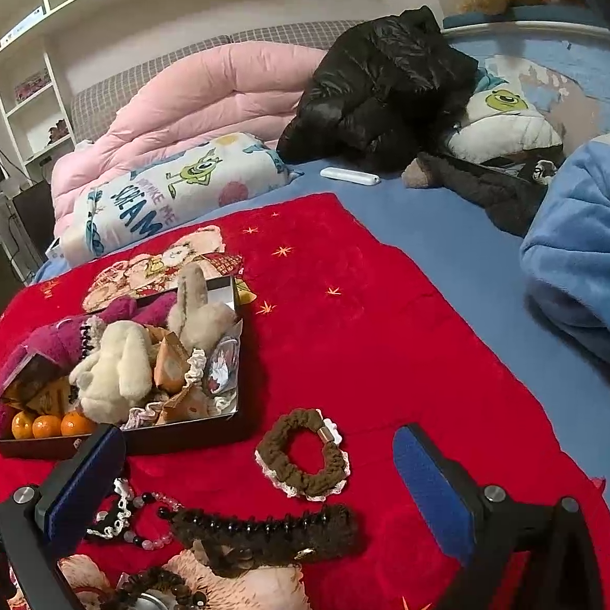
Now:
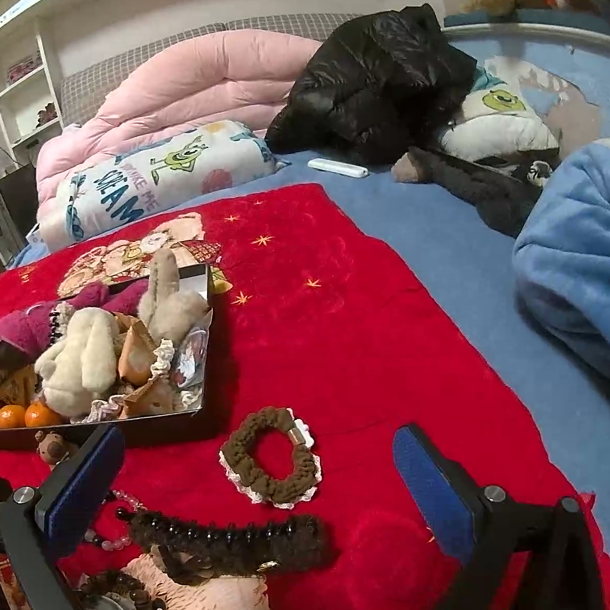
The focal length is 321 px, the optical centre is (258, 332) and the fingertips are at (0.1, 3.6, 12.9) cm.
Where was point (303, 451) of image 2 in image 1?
[332, 447]
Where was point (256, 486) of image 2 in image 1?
[291, 481]
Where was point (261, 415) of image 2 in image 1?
[292, 416]
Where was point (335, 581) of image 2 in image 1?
[366, 567]
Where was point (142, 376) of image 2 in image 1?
[177, 383]
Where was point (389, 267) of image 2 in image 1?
[405, 274]
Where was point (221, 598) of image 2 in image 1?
[260, 587]
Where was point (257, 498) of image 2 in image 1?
[292, 492]
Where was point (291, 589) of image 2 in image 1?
[326, 576]
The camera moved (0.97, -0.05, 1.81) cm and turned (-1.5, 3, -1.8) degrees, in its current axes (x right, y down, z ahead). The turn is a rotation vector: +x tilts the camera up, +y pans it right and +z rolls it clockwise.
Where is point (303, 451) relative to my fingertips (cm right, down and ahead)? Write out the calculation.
Match in image 1: (332, 447)
Lens distortion: too large to triangulate
Depth by eye: about 20.0 cm
Right of the camera: about 3.0 cm
Down from the camera: about 7.8 cm
From the fingertips = (right, down, depth) - fingertips = (3.0, 7.8, 20.0) - (0.1, 3.6, 12.9) = (2.9, 4.2, 7.1) cm
Is that point where the fingertips would close? no
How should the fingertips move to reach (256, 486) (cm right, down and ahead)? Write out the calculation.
Match in image 1: (291, 481)
Lens distortion: large, but it has little effect on this depth
With the camera's turn undone = (291, 481) rotated by (1.5, -3, 1.8) degrees = (269, 471)
Disparity in y = 471 - 486 = -15 px
Pixels from centre = 471 - 332 = 139 px
Depth = (focal length * move down - pixels from centre * move ahead) / disparity = (321 * (-0.05) - 139 * 1.81) / (-15) = (-16.05 - 251.59) / (-15) = -267.64 / (-15) = 17.8 cm
Right of the camera: about -0.1 cm
Down from the camera: about 9.3 cm
From the fingertips = (right, down, depth) - fingertips = (-0.1, 9.3, 17.8) - (0.1, 3.6, 12.9) = (-0.2, 5.7, 4.9) cm
Is that point where the fingertips would close? no
